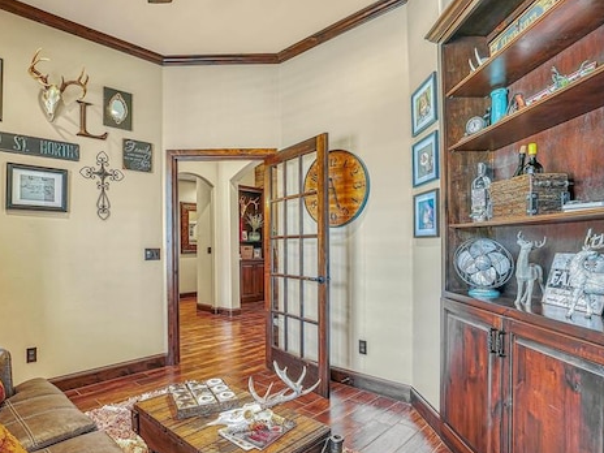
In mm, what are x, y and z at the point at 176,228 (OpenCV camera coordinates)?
(-1198, 22, 3652)

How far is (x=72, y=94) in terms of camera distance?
10.2 feet

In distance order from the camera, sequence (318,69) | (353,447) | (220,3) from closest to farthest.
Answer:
1. (353,447)
2. (220,3)
3. (318,69)

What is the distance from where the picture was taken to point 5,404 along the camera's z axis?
150cm

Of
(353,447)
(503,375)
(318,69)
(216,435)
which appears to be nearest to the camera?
(216,435)

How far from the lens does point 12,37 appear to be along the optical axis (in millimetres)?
2794

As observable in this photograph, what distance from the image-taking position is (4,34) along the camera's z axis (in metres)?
2.76

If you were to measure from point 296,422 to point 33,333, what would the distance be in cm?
233

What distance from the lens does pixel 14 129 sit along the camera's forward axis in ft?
9.09

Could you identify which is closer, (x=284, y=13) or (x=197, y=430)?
(x=197, y=430)

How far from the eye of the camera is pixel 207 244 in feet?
22.7

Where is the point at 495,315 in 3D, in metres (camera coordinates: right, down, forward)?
(0.84, 0.40, 1.82)

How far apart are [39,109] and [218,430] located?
278cm

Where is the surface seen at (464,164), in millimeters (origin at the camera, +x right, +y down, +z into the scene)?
(897, -341, 2354)

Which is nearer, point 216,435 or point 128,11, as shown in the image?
point 216,435

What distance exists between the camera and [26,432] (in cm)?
130

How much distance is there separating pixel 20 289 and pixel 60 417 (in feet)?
5.71

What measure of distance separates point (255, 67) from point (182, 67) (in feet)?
2.26

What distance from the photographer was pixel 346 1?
3.08 metres

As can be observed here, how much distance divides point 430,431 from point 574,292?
133 cm

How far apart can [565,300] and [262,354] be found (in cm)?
298

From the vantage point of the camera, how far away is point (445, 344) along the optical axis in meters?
2.26

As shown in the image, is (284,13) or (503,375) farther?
(284,13)
